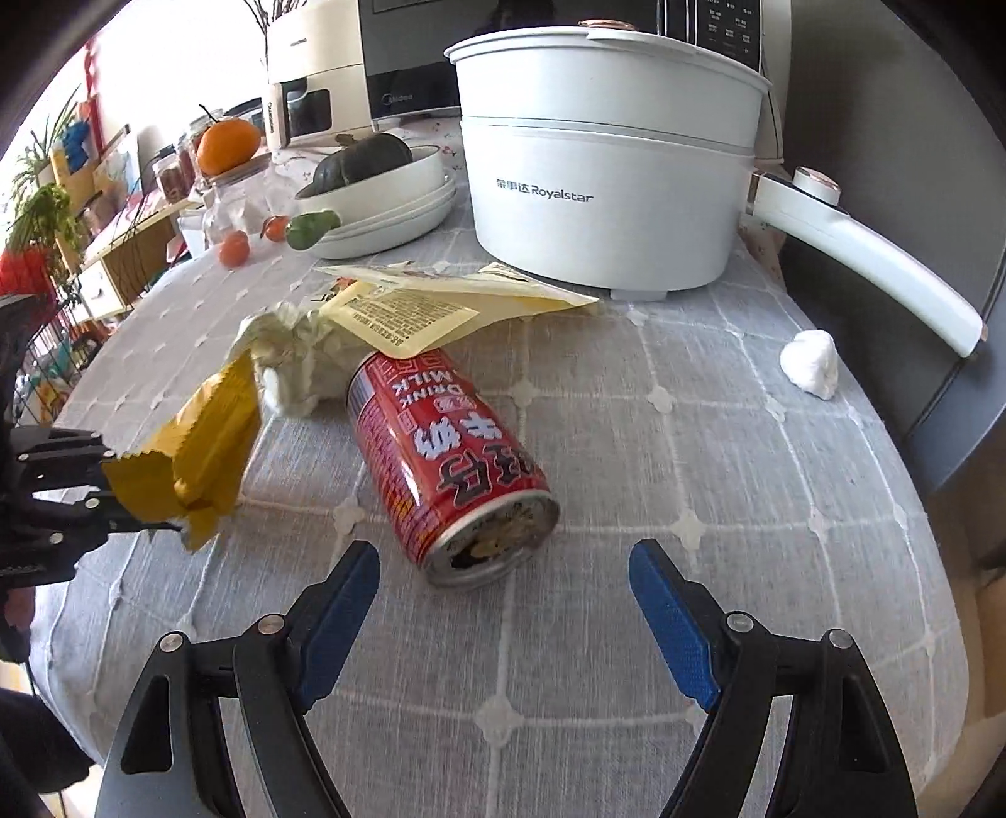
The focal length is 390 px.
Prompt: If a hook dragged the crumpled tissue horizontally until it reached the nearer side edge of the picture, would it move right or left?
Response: Left

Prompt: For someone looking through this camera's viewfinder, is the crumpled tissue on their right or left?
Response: Left

